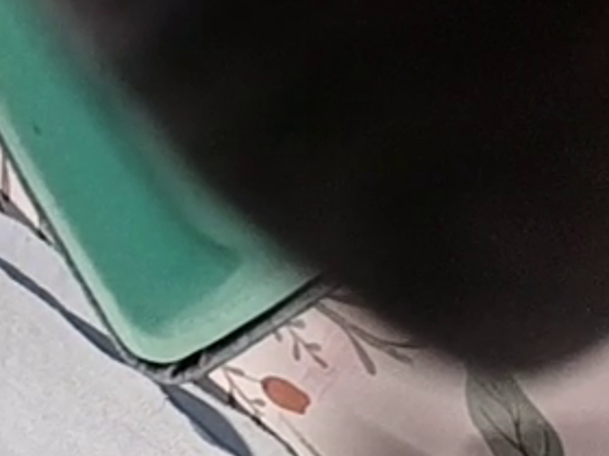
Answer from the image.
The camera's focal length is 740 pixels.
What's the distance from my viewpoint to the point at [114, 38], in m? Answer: Roughly 0.107 meters.
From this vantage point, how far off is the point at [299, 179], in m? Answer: It's roughly 0.099 meters from the lens.
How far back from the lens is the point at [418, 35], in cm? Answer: 8.5 centimeters, roughly.
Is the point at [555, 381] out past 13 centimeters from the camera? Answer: no
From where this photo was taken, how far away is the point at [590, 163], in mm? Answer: Maybe 81 millimeters.
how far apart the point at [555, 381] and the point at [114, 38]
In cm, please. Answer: The distance is about 8.0 centimeters.
